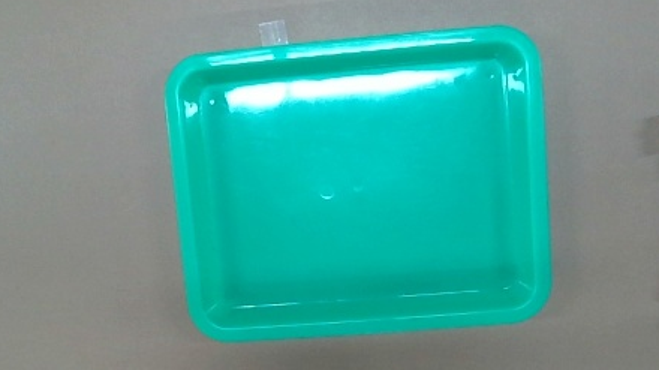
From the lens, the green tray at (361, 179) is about 0.539 m away.
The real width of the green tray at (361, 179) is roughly 0.328 m.
